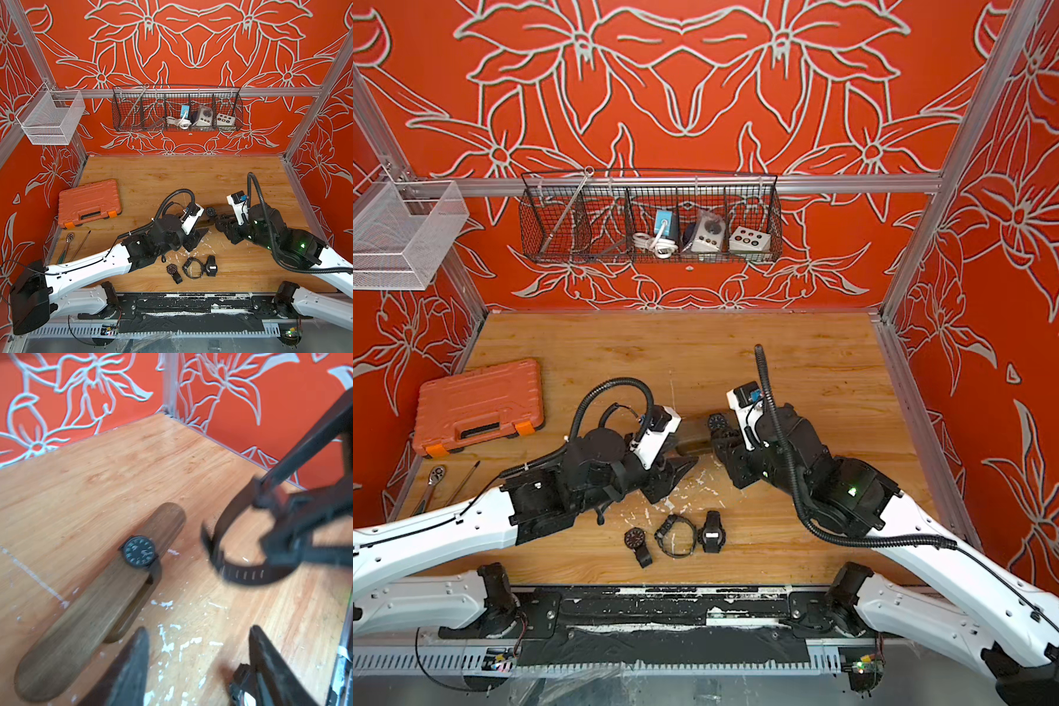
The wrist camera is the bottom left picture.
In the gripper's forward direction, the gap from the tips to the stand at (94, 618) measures 10 cm.
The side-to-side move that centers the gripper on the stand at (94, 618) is 12 cm left.
